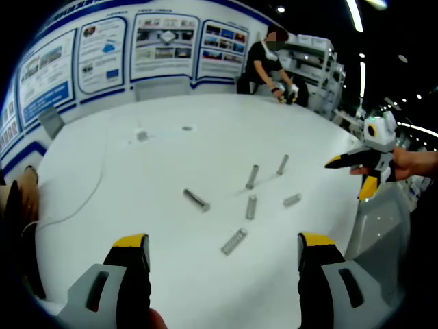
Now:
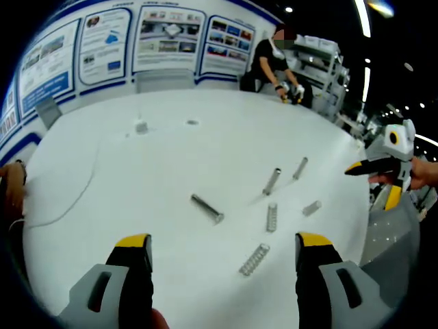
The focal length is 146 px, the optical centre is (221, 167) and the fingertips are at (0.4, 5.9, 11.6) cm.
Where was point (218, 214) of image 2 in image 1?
[204, 204]
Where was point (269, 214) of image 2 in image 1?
[249, 205]
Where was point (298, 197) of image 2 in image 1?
[279, 190]
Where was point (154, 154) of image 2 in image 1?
[153, 158]
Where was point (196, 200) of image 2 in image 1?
[188, 193]
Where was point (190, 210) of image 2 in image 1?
[182, 203]
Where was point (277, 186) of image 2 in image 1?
[259, 181]
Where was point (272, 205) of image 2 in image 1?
[252, 197]
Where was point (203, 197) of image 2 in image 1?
[193, 191]
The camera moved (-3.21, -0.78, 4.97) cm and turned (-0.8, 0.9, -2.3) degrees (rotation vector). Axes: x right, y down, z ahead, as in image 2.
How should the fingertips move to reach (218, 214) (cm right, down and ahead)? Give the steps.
Same point in image 1: (204, 204)
Lens distortion: small
Without the rotation = (204, 204) rotated by (0.8, -0.9, 2.3) degrees = (200, 201)
Disparity in x = 200 - 218 = -18 px
Pixels from centre = 200 - 221 = -21 px
Depth = (focal length × move right - pixels from centre × move ahead) / disparity = (146 × (-3.21) - (-21) × 4.97) / (-18) = (-468.66 - (-104.37)) / (-18) = -364.29 / (-18) = 20.2 cm
Right of the camera ≈ -0.4 cm
Down from the camera ≈ 6.7 cm
From the fingertips = (right, down, depth) - fingertips = (-0.4, 6.7, 20.2) - (0.4, 5.9, 11.6) = (-0.8, 0.8, 8.6) cm
Would closing now pinch that exact spot? no
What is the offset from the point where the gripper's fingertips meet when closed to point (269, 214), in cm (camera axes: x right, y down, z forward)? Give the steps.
Same point in image 1: (249, 205)
Lens distortion: too large to triangulate
Estimated depth ≈ 22.0 cm
Right of the camera ≈ 7.8 cm
Down from the camera ≈ 7.6 cm
From the fingertips = (right, down, depth) - fingertips = (7.8, 7.6, 22.0) - (0.4, 5.9, 11.6) = (7.4, 1.7, 10.4) cm
Would closing now pinch that exact spot? no
